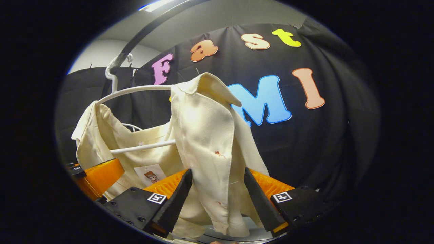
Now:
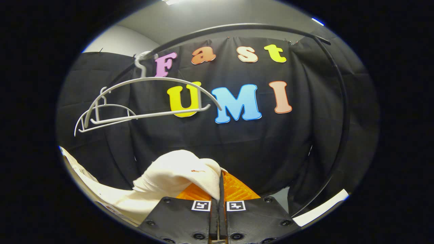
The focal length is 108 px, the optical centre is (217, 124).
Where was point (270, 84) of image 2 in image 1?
[293, 72]
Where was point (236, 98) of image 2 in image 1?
[255, 95]
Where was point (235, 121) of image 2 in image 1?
[257, 126]
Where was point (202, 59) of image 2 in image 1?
[202, 54]
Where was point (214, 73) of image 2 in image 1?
[221, 68]
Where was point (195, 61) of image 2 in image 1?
[195, 58]
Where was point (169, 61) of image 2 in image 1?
[166, 64]
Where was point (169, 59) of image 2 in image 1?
[166, 62]
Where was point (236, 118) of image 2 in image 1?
[258, 122]
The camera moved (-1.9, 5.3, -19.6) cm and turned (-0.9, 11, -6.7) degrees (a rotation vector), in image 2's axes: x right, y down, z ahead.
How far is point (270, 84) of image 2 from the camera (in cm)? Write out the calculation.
Match in image 1: (293, 72)
Lens distortion: too large to triangulate
Estimated depth ≈ 74.2 cm
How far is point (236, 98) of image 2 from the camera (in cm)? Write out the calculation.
Match in image 1: (255, 95)
Lens distortion: too large to triangulate
Estimated depth ≈ 79.2 cm
